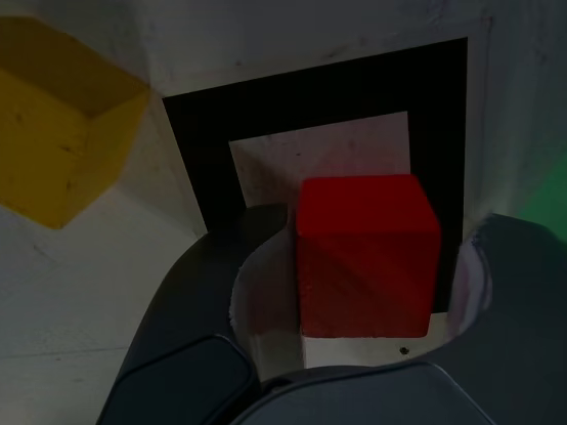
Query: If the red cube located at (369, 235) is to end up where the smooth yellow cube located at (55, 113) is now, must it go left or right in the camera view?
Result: left
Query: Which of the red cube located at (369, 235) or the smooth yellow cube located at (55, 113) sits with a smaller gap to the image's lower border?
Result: the red cube
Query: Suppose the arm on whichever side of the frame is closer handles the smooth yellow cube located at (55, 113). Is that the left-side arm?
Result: yes
